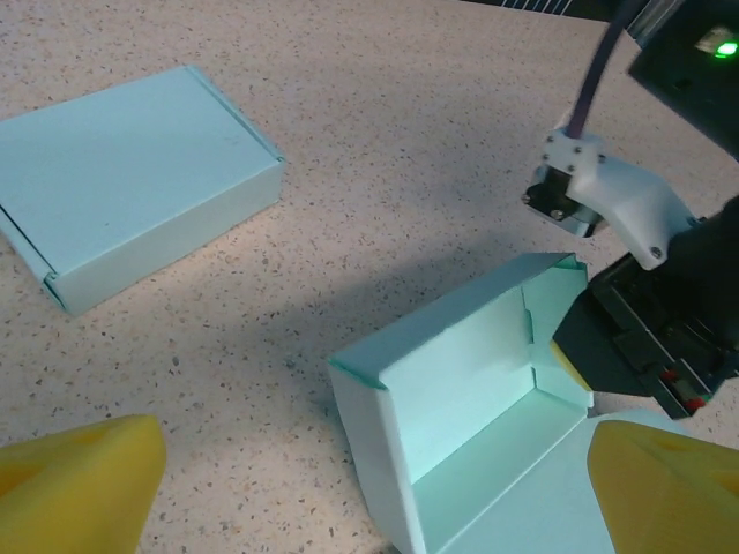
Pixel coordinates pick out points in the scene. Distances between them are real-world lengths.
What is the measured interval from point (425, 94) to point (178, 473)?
39.2cm

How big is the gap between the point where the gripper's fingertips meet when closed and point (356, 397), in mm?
97

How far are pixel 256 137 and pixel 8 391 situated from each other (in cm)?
19.6

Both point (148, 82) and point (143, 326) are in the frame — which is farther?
point (148, 82)

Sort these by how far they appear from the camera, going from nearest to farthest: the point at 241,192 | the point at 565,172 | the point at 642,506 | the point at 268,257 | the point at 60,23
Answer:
the point at 642,506 → the point at 565,172 → the point at 241,192 → the point at 268,257 → the point at 60,23

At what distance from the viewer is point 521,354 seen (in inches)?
11.62

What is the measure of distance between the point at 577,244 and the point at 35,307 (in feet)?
1.346

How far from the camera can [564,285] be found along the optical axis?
0.255 metres

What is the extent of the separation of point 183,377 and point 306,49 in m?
0.330

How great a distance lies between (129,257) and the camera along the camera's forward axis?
245 millimetres

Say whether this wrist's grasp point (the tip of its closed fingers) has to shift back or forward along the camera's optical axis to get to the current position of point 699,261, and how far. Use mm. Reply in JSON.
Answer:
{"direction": "forward", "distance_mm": 89}

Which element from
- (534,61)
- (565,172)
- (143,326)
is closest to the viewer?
(565,172)

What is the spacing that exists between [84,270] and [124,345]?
4.8cm

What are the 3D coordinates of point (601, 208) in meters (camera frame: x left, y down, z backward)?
(-0.107, -0.032, -0.207)

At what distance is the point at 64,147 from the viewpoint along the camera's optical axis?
0.249 meters

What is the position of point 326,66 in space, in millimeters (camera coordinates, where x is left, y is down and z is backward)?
(41, -199, -423)

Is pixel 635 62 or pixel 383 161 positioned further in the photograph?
pixel 383 161

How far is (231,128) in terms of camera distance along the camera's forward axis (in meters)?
0.293

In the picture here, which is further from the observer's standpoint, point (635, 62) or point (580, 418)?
point (580, 418)

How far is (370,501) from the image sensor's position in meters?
0.232

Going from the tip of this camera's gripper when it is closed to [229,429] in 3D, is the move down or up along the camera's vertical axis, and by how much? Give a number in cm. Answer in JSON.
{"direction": "down", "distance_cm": 4.9}

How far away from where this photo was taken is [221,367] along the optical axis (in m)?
0.257

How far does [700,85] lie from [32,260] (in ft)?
0.928

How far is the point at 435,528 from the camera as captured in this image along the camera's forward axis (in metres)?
0.228

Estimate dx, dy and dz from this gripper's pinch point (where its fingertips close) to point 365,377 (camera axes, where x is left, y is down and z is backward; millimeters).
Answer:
(3, 6, -86)

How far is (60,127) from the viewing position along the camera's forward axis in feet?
0.832

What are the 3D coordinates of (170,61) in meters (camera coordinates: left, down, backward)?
(0.163, -0.176, -0.364)
